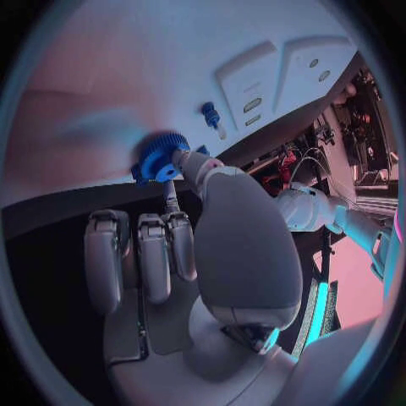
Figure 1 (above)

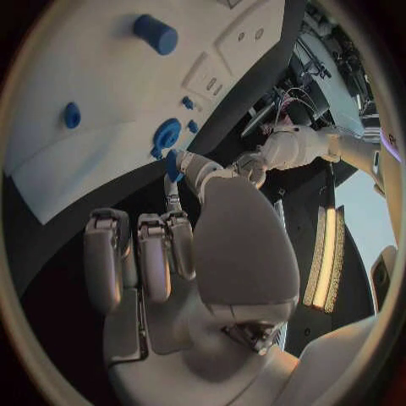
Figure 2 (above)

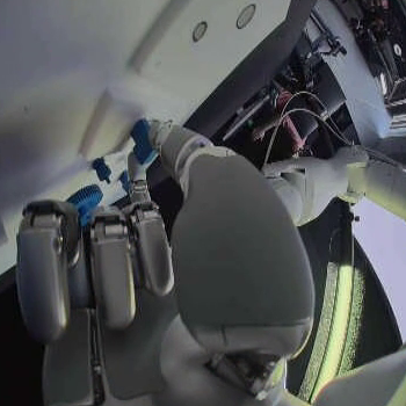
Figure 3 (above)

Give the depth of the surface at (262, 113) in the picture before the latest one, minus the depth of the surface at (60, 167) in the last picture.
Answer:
110.8 centimeters
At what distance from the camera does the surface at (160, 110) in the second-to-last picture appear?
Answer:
About 14.8 centimeters
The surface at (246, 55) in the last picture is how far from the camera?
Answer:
About 16.4 centimeters
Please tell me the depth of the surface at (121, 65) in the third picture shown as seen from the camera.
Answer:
About 6.3 centimeters
